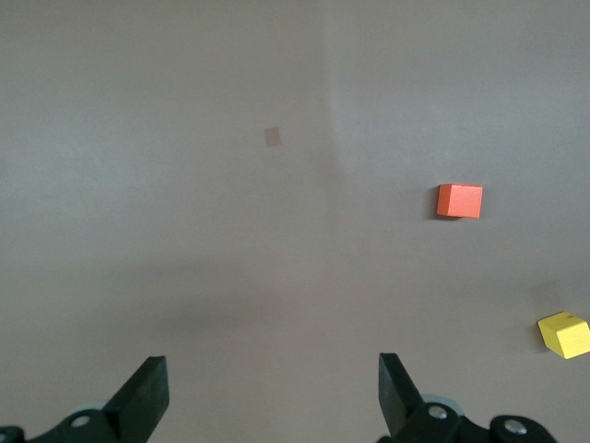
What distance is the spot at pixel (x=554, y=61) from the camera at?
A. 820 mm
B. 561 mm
B.
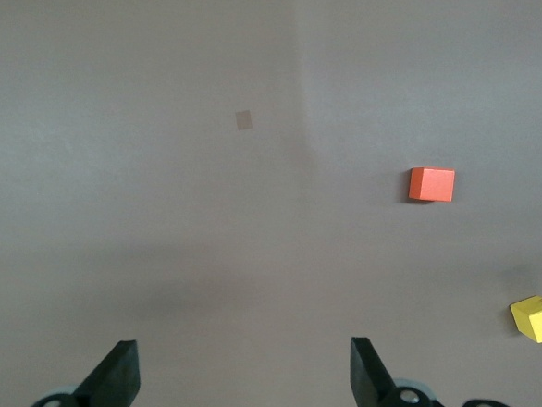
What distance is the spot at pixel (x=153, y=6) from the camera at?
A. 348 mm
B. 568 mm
B.
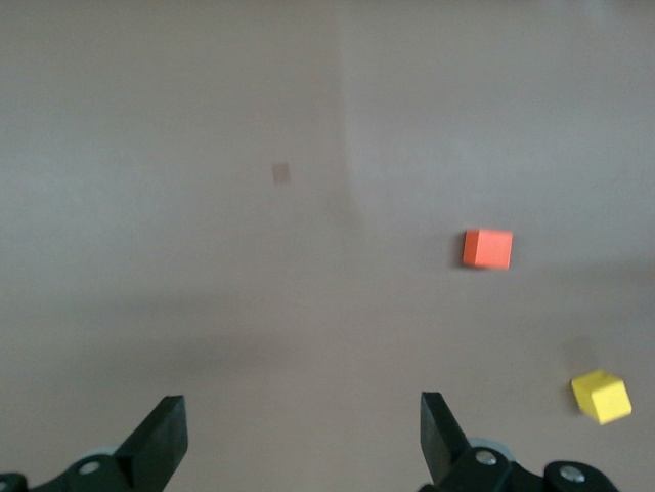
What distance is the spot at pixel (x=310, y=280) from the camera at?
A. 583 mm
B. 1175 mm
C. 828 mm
A.
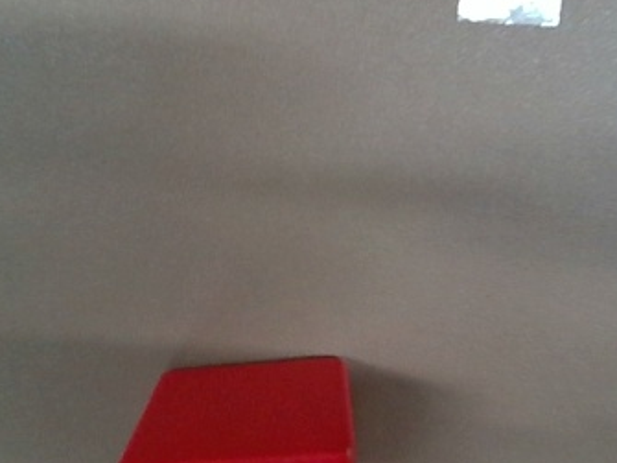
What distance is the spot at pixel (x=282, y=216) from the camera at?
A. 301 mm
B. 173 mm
B.
